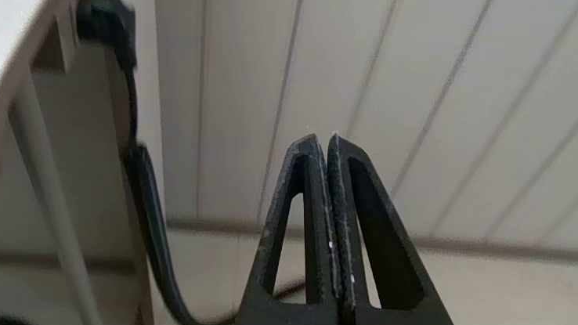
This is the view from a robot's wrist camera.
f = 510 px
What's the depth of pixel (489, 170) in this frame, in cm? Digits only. 97.0
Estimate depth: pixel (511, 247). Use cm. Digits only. 116.3
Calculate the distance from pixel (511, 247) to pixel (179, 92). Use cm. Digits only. 82.8
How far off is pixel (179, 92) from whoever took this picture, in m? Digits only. 0.832
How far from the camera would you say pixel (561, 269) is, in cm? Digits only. 108.5
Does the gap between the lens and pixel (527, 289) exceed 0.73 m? Yes.
